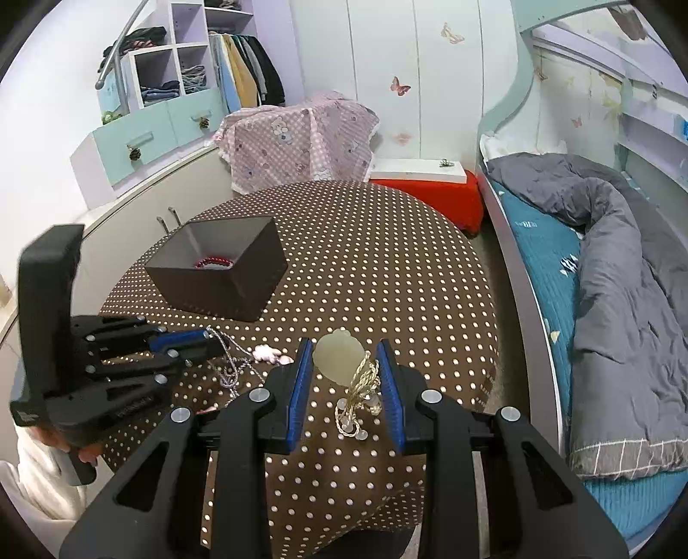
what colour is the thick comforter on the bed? grey
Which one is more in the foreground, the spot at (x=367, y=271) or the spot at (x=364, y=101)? The spot at (x=367, y=271).
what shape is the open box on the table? rectangular
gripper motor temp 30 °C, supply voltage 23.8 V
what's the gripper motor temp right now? The gripper motor is at 30 °C.
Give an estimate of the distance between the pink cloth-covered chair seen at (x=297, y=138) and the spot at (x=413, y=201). 77.7 centimeters.
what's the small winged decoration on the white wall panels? a butterfly
